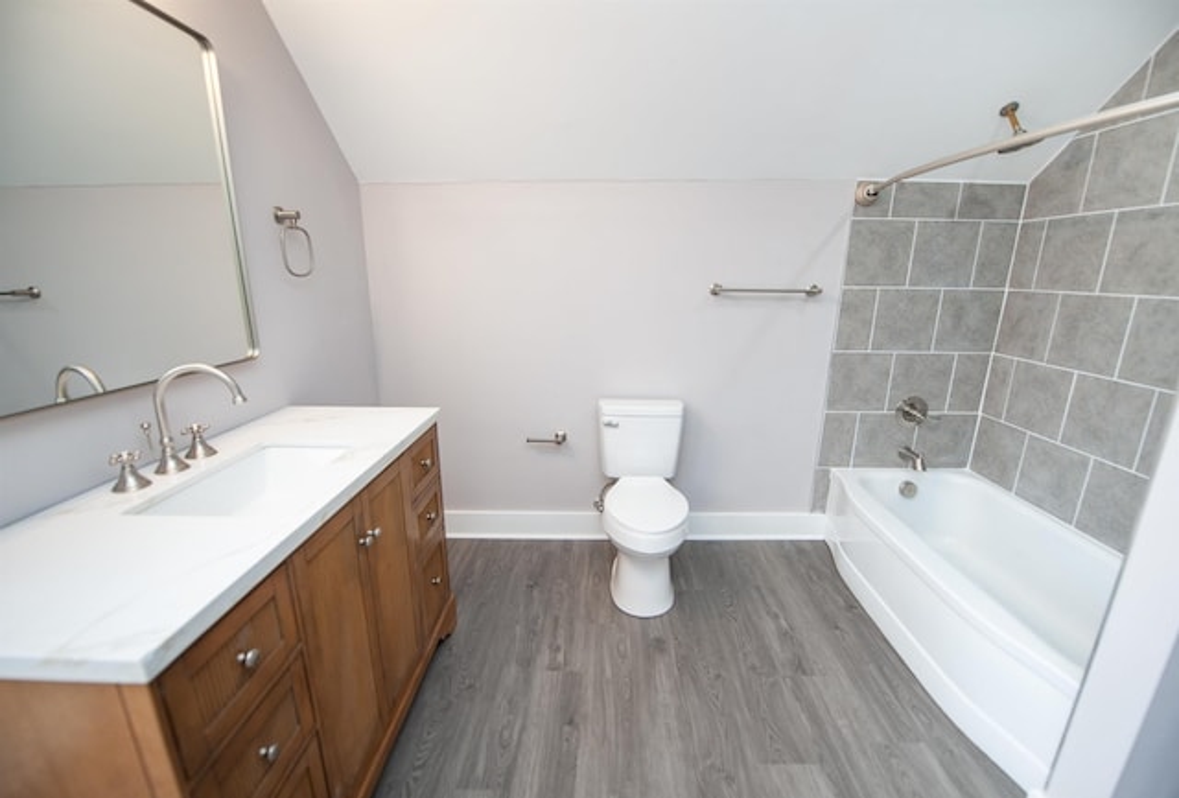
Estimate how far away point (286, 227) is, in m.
1.629
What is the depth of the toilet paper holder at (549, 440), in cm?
235.9
